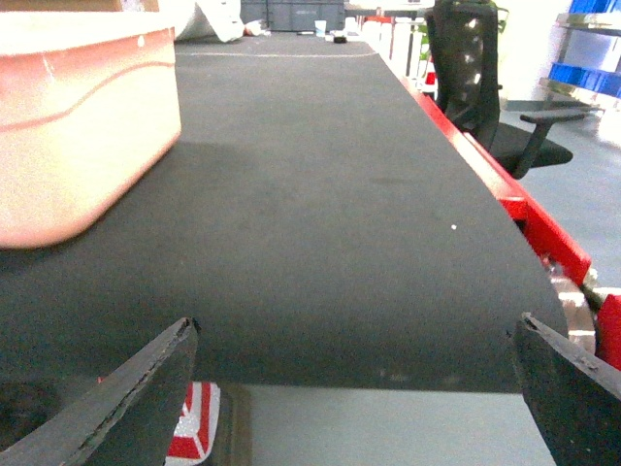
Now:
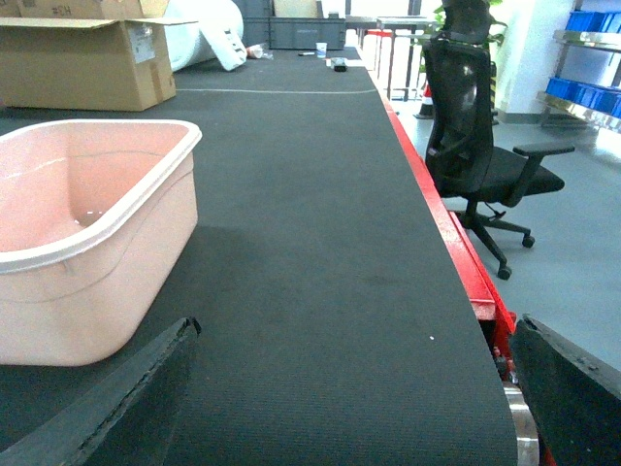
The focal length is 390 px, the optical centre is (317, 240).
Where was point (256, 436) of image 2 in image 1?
[239, 317]
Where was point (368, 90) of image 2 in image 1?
[368, 54]
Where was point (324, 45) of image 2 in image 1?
[323, 22]
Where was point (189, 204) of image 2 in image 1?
[169, 103]
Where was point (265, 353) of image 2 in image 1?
[253, 239]
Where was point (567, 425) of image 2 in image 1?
on the gripper
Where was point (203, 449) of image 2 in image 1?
hidden
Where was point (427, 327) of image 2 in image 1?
[448, 218]
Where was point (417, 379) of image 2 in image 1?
[440, 261]
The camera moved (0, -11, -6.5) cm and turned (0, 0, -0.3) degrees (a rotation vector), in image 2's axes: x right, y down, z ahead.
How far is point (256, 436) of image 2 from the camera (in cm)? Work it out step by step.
Same point in image 1: (239, 317)
Lens distortion: small
Corrected for the turn = (239, 317) rotated by (0, 0, 0.3) degrees = (239, 317)
Disparity in y = 317 - 436 = -119 px
Pixels from centre = 317 - 240 = 77 px
Depth = (focal length · move down - pixels from centre · move ahead) / disparity = (390 · (-11) - 77 · (-6.5)) / (-119) = (-4290 - (-500.5)) / (-119) = -3789.5 / (-119) = 31.8 cm
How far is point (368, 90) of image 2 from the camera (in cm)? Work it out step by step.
Same point in image 1: (368, 54)
Lens distortion: small
Corrected for the turn = (368, 54) rotated by (0, 0, 0.3) degrees = (369, 54)
Disparity in y = 54 - 90 = -36 px
Pixels from centre = 54 - 240 = -186 px
Depth = (focal length · move down - pixels from centre · move ahead) / disparity = (390 · (-11) - (-186) · (-6.5)) / (-36) = (-4290 - 1209) / (-36) = -5499 / (-36) = 152.8 cm
